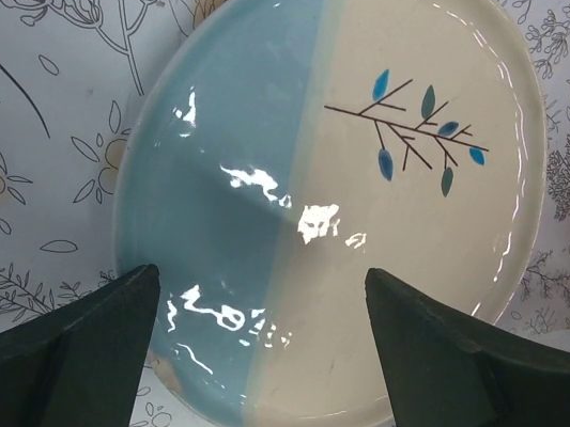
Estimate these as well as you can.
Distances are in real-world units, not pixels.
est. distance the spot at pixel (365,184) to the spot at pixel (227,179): 6.1 cm
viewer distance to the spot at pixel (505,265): 22.8 cm
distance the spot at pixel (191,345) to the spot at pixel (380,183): 10.4 cm
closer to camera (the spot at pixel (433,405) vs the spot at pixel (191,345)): the spot at pixel (433,405)
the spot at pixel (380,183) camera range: 18.4 cm
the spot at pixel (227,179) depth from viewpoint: 15.5 cm
